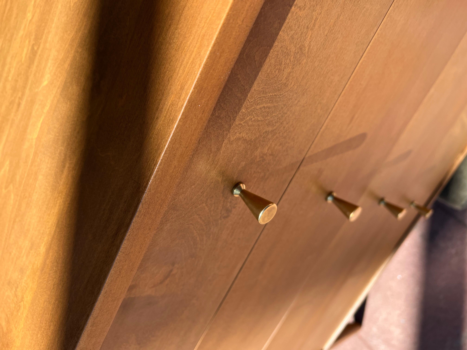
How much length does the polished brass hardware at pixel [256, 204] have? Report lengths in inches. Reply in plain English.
The object referred to as the polished brass hardware at pixel [256, 204] is roughly 1.1in long.
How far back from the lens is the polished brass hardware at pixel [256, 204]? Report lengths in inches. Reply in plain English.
From the viewpoint of this photo, the polished brass hardware at pixel [256, 204] is 12.8in away.
